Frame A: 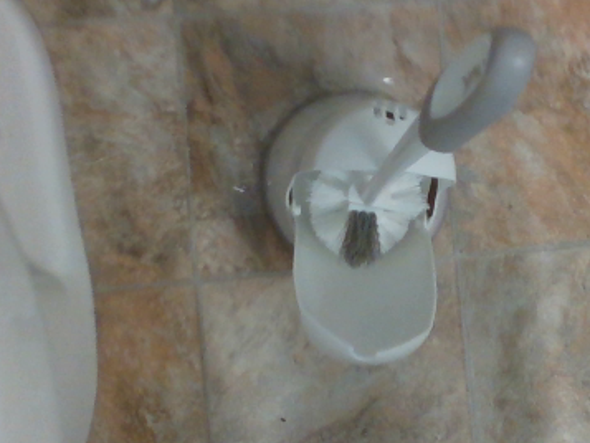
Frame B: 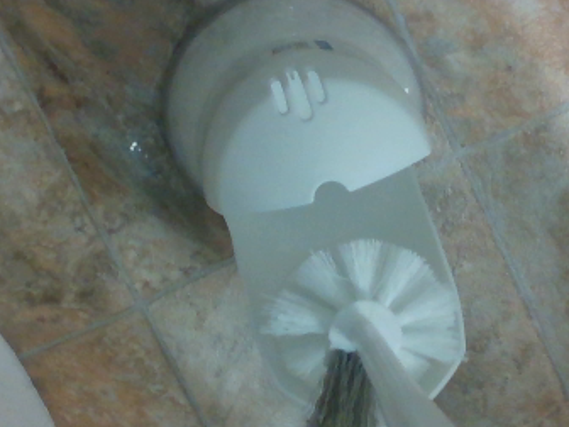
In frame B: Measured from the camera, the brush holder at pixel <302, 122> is 378 millimetres away.
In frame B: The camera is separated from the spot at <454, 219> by 570 millimetres.
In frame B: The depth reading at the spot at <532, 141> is 559 millimetres.
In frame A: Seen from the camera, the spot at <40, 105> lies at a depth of 719 millimetres.
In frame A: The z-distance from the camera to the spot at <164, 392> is 734 millimetres.
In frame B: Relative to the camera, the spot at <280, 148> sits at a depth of 377 millimetres.
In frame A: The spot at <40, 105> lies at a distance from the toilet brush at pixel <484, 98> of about 442 millimetres.
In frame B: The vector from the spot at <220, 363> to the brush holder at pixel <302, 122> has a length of 243 millimetres.
